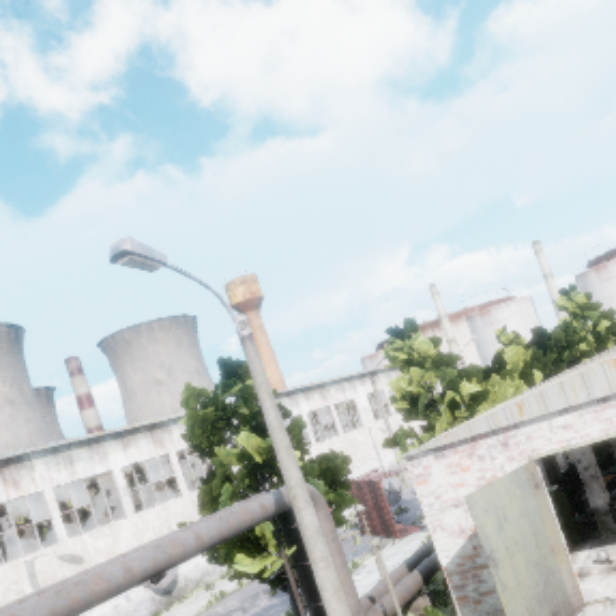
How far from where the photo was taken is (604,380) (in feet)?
50.6

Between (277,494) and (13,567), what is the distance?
66.0 ft

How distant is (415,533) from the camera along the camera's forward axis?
1298 inches

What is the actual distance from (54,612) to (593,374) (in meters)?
12.1

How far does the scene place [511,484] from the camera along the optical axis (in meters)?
15.9

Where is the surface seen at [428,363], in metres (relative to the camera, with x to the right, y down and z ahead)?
(5.64, 2.75, 31.13)

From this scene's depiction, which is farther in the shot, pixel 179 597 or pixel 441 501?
pixel 179 597

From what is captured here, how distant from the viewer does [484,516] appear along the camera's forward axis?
1500 centimetres

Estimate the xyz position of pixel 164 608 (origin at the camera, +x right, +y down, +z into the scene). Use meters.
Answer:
(-7.43, 16.06, 36.18)

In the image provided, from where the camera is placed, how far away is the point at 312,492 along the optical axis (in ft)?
58.2

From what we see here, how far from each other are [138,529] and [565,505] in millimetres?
23759

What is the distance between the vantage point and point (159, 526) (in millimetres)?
38044

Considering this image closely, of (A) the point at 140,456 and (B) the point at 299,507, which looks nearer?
(B) the point at 299,507

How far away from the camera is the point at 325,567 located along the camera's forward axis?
12122 mm

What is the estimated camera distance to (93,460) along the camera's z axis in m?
36.5

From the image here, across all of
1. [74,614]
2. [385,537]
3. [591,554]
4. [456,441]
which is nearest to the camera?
[74,614]

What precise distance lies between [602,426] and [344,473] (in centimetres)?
814

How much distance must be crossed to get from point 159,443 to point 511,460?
89.9 feet

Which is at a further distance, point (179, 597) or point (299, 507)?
point (179, 597)

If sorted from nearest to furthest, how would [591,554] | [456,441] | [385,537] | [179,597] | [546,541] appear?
[546,541] → [456,441] → [591,554] → [385,537] → [179,597]

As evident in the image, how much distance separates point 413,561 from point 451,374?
36.5ft

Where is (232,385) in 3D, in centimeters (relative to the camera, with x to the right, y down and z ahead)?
(-202, 232, 1971)

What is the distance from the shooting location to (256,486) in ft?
63.2
